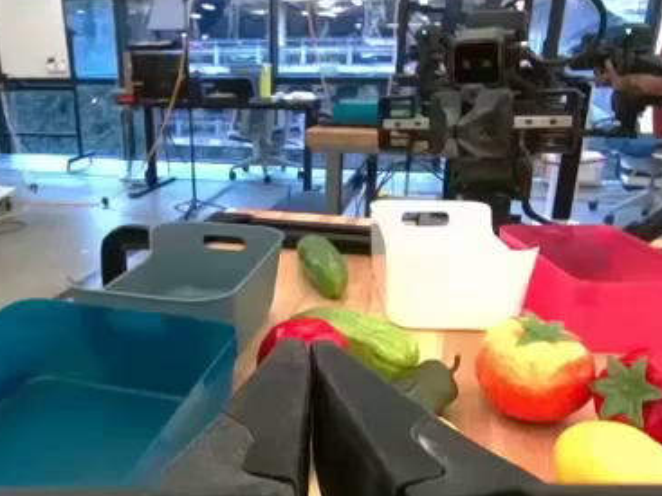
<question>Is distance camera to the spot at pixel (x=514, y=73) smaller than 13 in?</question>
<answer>nope</answer>
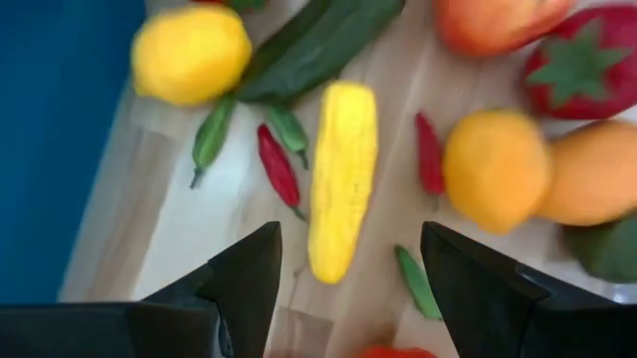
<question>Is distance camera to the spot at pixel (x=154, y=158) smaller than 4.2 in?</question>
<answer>nope</answer>
